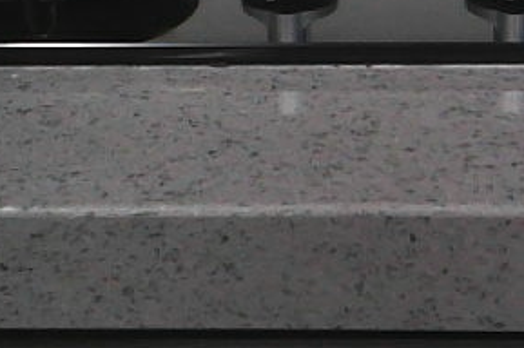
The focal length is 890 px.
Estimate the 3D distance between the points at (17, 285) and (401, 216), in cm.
10.7
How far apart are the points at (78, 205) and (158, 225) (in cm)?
2.2
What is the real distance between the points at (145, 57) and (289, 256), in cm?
10.9
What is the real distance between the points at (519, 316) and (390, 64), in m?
0.10
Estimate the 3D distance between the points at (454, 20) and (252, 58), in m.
0.56
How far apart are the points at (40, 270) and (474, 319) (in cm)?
11.9
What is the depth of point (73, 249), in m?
0.24
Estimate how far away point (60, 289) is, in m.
0.24
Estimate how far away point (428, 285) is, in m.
0.24
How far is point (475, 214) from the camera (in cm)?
23.3
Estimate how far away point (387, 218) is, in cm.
23.4
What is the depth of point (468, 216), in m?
0.23
